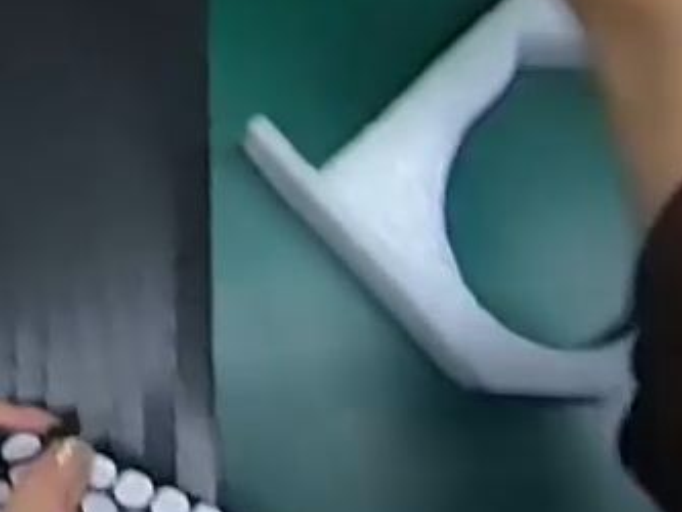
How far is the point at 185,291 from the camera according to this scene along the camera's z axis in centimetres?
35.7

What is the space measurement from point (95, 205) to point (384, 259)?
0.092 meters

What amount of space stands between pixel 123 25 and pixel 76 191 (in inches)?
2.26

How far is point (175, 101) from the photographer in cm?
36.5

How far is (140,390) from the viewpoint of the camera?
34.7cm

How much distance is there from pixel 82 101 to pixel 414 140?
0.105 metres

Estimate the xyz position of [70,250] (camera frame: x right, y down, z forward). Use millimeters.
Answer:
(-84, -2, 354)

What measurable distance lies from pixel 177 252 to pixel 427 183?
3.07 inches

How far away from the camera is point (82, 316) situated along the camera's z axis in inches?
13.78

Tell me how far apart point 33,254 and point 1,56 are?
0.069 metres

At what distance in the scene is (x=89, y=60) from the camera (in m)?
0.370

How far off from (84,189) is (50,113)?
28 millimetres

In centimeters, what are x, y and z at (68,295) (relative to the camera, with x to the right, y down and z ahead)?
(-8.4, 1.2, 35.1)

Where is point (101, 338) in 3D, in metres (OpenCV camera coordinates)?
(-0.073, 0.025, 0.349)

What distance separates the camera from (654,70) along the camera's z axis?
22.7 cm

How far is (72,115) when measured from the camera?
0.364m

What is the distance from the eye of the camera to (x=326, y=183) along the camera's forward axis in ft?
1.108

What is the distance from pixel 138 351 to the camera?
0.349 meters
